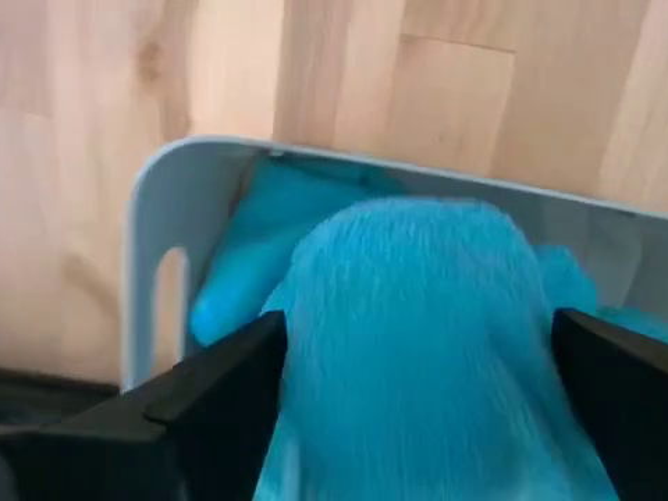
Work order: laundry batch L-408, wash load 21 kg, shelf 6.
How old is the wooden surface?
I can't tell its age from the photo.
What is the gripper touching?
It is touching a fuzzy blue cloth that looks like a towel.
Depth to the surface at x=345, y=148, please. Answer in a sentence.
The distance between the lens and the surface at x=345, y=148 is 192 mm.
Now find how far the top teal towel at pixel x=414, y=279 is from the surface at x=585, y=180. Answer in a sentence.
Taking depth into account, the surface at x=585, y=180 and the top teal towel at pixel x=414, y=279 are 135 mm apart.
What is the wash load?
21 kg
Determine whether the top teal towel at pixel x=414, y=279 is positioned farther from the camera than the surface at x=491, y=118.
no
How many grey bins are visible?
Just one
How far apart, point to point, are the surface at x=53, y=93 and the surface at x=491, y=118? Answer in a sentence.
distance from the surface at x=53, y=93 to the surface at x=491, y=118 is roughly 181 mm
